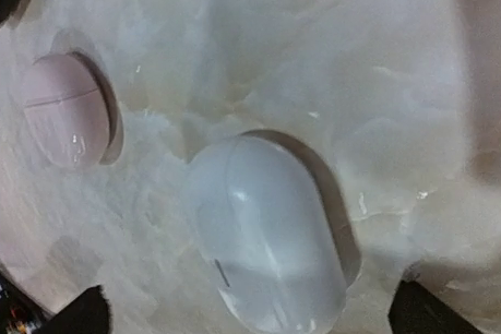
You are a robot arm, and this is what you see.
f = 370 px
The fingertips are 0.026 metres off the table.
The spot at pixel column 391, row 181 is 0.000 metres above the table.
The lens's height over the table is 0.082 metres.
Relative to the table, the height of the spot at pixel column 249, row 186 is 0.016 metres.
